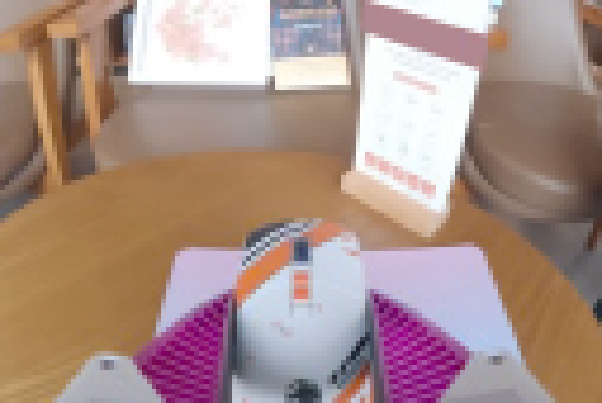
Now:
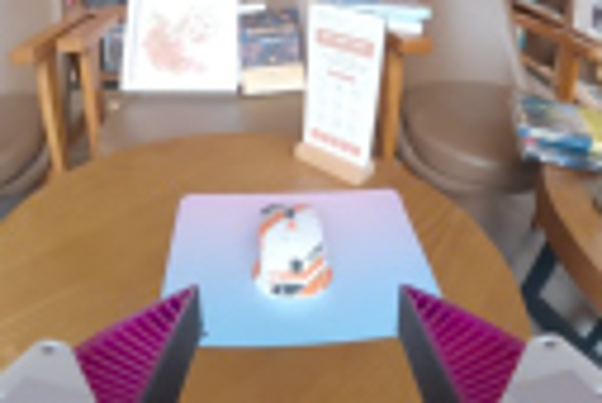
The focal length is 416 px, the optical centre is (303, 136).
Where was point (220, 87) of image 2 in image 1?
[247, 81]
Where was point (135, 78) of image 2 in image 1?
[145, 67]
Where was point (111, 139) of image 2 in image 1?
[113, 145]
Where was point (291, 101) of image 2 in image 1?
[333, 102]
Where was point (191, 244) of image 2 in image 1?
hidden
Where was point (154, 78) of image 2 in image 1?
[168, 67]
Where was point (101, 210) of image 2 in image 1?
[73, 263]
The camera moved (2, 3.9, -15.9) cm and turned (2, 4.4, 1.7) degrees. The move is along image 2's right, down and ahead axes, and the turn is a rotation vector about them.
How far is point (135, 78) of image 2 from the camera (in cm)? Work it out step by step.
Match in image 1: (145, 67)
Lens distortion: too large to triangulate
Depth by eye ≈ 92.9 cm
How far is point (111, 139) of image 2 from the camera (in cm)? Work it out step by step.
Match in image 1: (113, 145)
Lens distortion: too large to triangulate
Depth by eye ≈ 77.0 cm
